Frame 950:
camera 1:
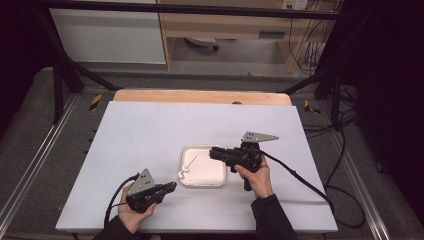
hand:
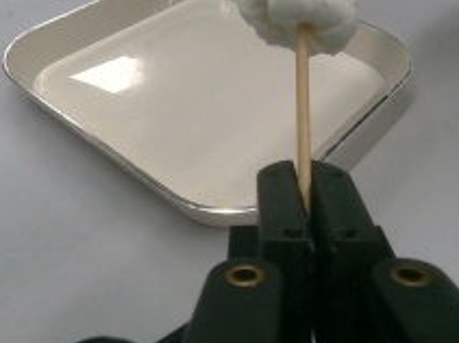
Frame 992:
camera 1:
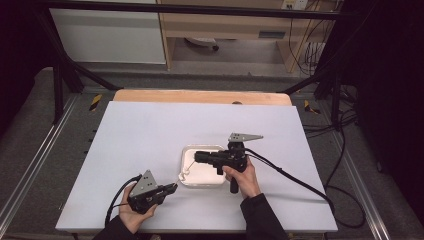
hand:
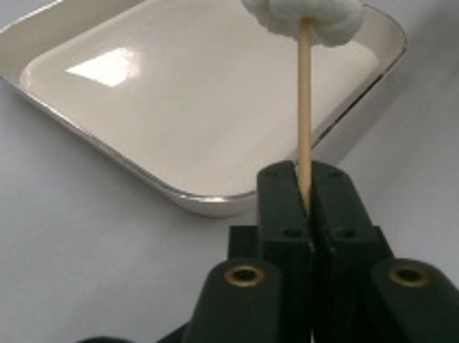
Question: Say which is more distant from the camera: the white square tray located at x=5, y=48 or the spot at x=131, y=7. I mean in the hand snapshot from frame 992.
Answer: the spot at x=131, y=7

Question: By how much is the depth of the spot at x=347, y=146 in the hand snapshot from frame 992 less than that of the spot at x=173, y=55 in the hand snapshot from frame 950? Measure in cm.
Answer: 5.0 cm

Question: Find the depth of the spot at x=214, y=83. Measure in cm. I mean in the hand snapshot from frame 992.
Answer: ~21.9 cm

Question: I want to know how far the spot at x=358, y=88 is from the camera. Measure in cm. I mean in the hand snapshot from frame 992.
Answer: ~21.8 cm

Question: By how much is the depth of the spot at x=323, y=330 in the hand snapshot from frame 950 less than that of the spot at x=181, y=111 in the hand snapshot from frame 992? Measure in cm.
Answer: 12.6 cm

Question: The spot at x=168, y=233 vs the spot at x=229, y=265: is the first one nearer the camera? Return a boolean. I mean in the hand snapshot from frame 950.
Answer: false

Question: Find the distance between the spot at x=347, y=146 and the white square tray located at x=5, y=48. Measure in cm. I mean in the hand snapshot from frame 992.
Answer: ~15.6 cm

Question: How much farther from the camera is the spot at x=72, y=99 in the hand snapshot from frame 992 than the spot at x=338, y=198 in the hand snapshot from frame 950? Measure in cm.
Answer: 12.2 cm

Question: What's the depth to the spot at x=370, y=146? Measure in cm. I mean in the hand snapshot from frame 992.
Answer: ~19.6 cm

